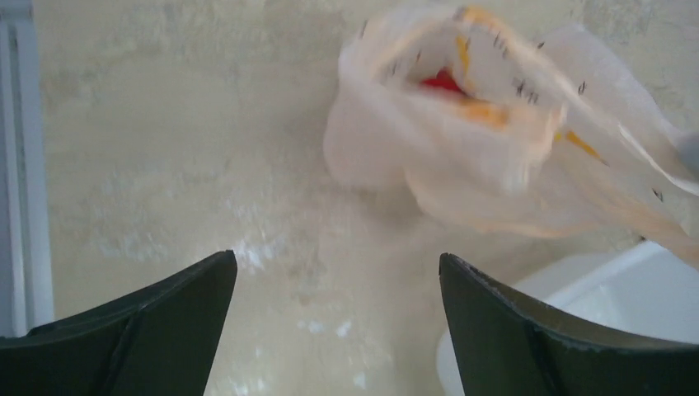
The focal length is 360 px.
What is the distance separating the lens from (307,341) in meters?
0.44

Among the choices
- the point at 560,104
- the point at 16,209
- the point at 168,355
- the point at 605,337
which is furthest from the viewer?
the point at 16,209

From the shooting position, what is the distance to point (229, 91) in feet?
1.48

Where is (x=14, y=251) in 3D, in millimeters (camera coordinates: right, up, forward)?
(-397, -58, 408)

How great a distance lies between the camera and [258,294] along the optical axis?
17.20 inches

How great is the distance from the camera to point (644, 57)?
0.58 metres

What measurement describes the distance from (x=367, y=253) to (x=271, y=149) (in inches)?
7.19

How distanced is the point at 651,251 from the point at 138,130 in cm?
59.8

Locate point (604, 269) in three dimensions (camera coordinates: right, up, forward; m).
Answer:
(0.257, -0.070, 0.360)

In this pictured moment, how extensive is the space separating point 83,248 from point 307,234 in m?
0.26

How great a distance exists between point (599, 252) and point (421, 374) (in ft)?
1.07

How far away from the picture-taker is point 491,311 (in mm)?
93

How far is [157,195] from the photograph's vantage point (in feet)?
1.39

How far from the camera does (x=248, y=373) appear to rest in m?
0.43

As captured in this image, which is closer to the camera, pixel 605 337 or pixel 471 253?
pixel 605 337

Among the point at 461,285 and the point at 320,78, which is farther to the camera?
the point at 320,78

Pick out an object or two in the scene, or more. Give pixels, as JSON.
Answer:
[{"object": "bag", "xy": [494, 124]}]

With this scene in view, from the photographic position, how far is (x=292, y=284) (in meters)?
0.45
